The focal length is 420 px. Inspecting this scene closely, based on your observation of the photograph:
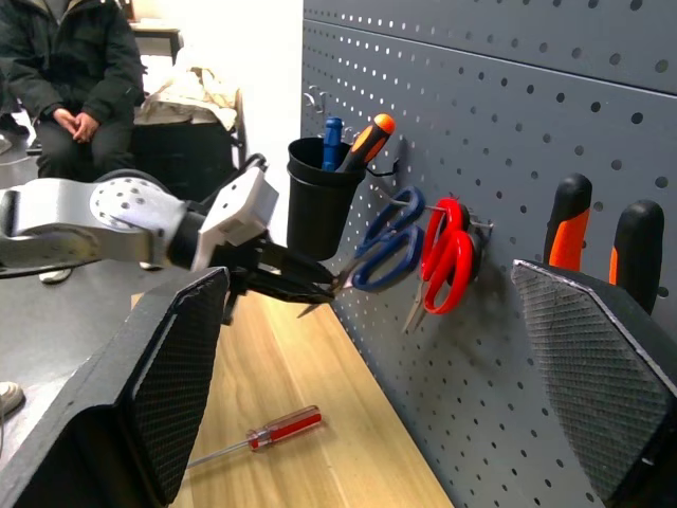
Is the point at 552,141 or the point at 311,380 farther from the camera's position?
the point at 311,380

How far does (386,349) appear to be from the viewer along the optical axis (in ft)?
1.728

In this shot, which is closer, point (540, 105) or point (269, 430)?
point (540, 105)

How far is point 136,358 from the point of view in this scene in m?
0.063

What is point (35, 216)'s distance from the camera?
1.045 ft

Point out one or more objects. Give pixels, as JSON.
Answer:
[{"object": "person", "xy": [75, 65]}]

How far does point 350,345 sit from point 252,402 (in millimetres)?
155

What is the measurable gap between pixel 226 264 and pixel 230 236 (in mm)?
27

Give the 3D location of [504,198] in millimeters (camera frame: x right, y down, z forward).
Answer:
(118, -38, 287)

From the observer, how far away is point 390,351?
0.518m

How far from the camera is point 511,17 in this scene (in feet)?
0.839

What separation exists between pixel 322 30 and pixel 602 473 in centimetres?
57.3

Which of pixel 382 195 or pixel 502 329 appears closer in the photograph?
pixel 502 329

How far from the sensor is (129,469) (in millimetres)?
62

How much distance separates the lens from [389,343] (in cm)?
52.1

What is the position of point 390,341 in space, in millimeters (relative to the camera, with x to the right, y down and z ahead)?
(72, 108, 519)

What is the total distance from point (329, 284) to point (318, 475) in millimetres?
194

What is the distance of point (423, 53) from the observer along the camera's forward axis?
0.344 metres
